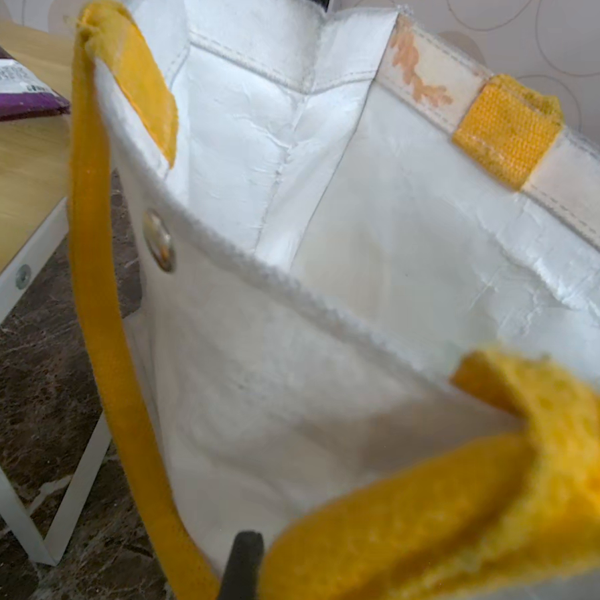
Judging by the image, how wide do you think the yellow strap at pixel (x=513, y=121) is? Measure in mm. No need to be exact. The yellow strap at pixel (x=513, y=121): about 40 mm.
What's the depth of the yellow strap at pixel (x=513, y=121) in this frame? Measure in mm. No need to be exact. Its depth is about 203 mm.
